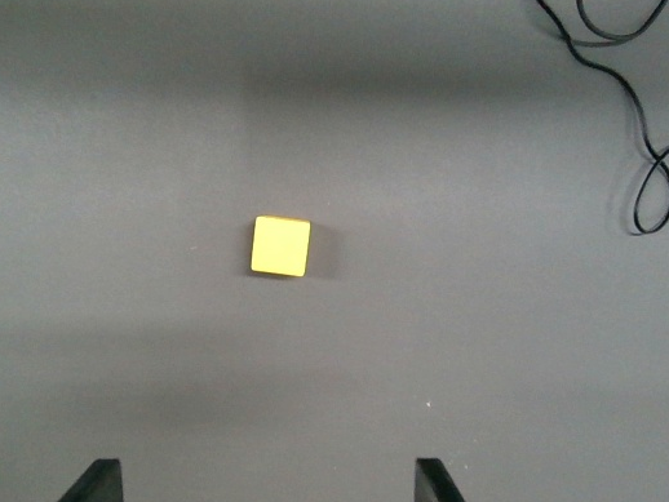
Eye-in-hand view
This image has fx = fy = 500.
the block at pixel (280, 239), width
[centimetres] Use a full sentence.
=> The physical width of the block at pixel (280, 239) comes out to 4.9 centimetres.
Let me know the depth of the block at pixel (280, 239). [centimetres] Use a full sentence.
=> The photo places the block at pixel (280, 239) at a depth of 45.6 centimetres.
